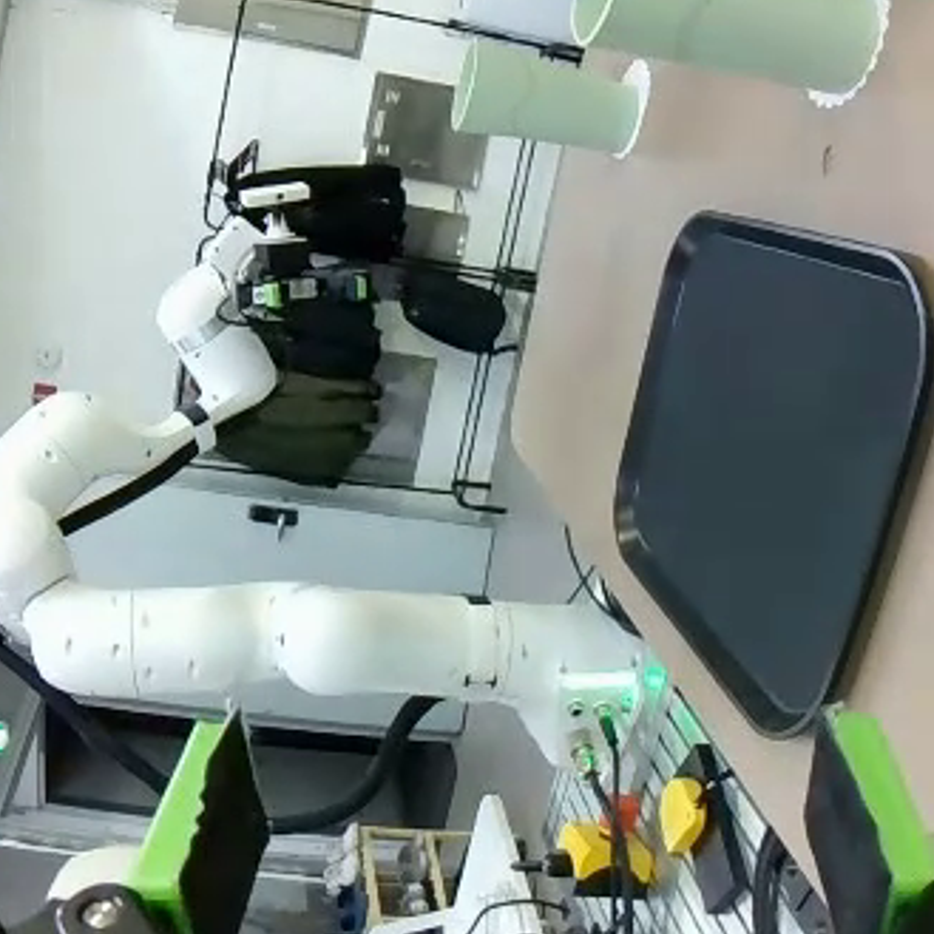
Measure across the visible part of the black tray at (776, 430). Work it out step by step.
Physical size ≈ 26.7 cm
Edges: (719, 681), (821, 235)
Size in the image = √((821 − 719)² + (681 − 235)²) = 458 px
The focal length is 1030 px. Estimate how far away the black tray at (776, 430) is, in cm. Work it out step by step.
Distance = focal length × physical size ÷ size in the image = 1030 × 26.7 ÷ 458 = 60.0 cm
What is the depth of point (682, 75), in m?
0.807
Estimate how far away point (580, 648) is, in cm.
105.4
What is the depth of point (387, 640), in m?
0.980
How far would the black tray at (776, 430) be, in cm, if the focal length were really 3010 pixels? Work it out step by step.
Distance = focal length × physical size ÷ size in the image = 3010 × 26.7 ÷ 458 = 175.5 cm
